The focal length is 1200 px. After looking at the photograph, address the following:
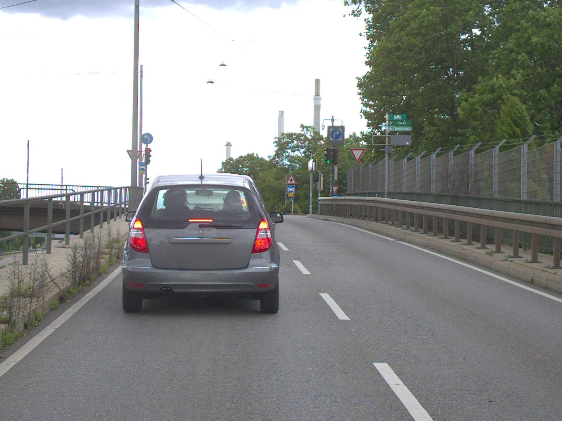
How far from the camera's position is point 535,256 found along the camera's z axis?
22602mm

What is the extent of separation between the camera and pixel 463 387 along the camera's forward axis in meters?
9.27

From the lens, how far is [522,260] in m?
21.5

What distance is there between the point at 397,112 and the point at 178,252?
119 ft

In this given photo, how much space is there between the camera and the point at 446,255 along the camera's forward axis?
24.6 meters

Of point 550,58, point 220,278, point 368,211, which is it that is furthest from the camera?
point 368,211

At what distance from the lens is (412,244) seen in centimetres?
2863

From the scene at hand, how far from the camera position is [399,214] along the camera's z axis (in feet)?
134

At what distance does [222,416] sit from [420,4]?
42311mm

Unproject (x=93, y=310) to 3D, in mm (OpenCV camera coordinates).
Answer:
(-2162, 1153, 13877)

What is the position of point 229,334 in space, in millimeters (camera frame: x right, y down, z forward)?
(-509, 1229, 12000)

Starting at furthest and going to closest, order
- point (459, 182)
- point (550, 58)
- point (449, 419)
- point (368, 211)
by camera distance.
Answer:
point (368, 211), point (550, 58), point (459, 182), point (449, 419)

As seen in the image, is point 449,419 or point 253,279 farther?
point 253,279

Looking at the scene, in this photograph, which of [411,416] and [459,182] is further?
[459,182]

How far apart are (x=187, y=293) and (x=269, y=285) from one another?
896mm

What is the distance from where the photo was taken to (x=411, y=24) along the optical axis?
48859 millimetres

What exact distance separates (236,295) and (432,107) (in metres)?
32.7

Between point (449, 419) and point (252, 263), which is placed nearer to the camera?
point (449, 419)

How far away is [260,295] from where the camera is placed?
12988 mm

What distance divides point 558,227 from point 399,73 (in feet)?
81.0

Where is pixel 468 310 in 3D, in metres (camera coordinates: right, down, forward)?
(2.27, 1.21, 14.63)

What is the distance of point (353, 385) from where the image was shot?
9.19 metres

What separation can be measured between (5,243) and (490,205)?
14647 mm
